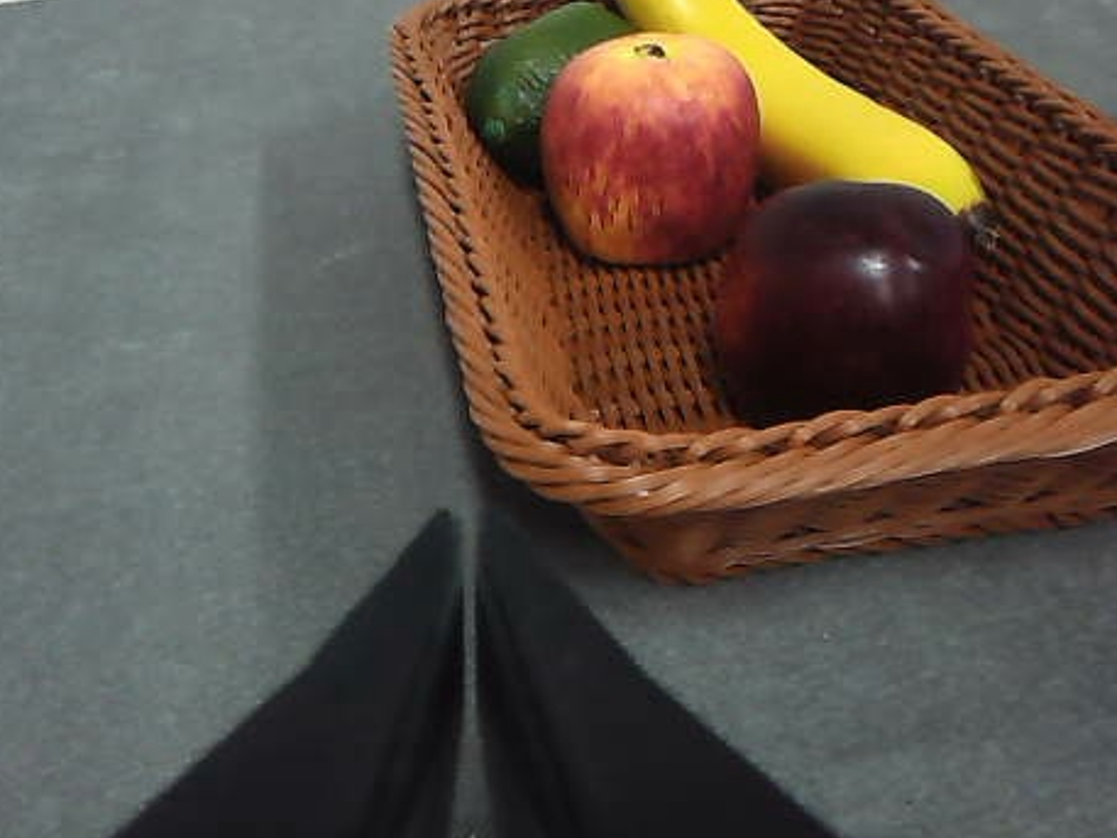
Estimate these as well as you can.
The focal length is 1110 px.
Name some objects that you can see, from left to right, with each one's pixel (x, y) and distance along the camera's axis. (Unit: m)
- green avocado: [507, 91]; 0.390 m
- dark red apple: [648, 142]; 0.326 m
- dark red apple: [832, 294]; 0.261 m

